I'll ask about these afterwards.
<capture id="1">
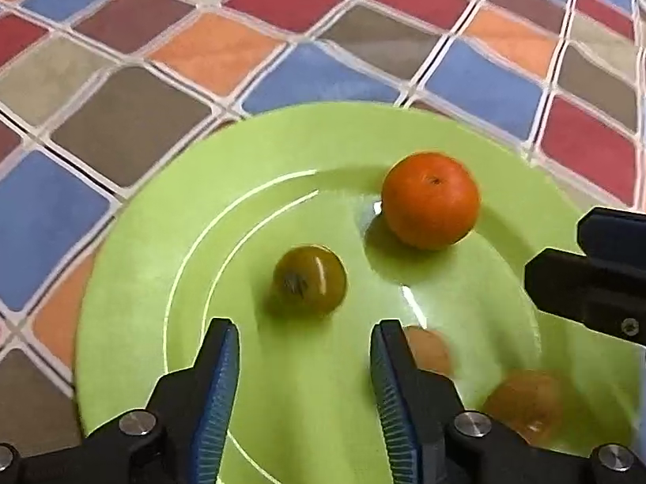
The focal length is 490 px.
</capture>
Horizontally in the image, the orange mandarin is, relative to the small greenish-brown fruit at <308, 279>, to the right.
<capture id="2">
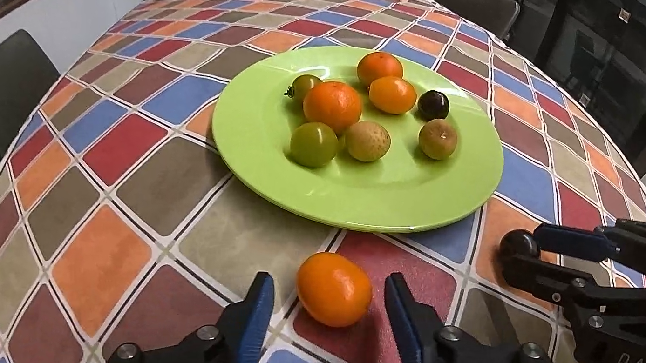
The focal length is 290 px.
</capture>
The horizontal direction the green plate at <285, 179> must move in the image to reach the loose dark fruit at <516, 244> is right.
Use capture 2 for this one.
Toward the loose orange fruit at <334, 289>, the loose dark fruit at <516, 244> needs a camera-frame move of 0.106 meters to the left, 0.011 meters down and 0.028 meters back.
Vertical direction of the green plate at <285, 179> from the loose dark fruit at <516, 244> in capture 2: up
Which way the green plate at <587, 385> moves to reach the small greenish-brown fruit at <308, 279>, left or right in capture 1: left.
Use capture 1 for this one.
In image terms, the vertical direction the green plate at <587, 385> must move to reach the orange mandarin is up.
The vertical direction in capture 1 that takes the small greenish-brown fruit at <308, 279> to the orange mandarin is up.
